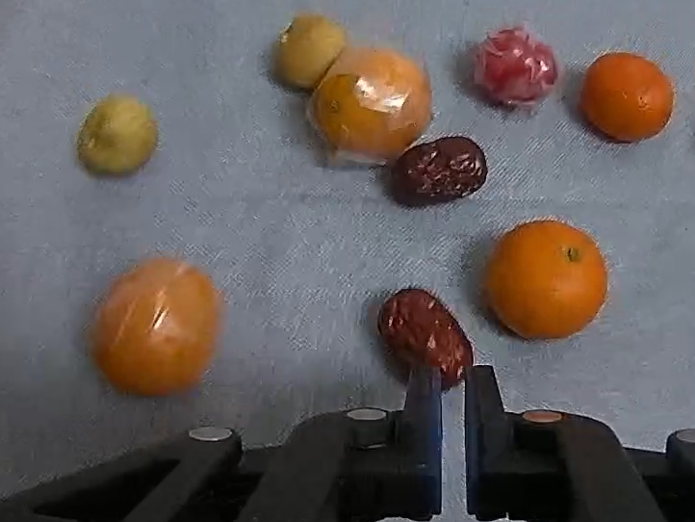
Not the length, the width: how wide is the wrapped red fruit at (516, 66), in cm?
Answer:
The wrapped red fruit at (516, 66): about 3.2 cm.
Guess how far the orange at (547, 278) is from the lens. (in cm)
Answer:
Approximately 21.6 cm.
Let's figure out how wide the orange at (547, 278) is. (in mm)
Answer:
roughly 41 mm
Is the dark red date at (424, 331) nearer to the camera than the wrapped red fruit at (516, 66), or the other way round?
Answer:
The closer one is the dark red date.
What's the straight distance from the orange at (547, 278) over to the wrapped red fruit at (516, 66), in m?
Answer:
About 0.090 m.
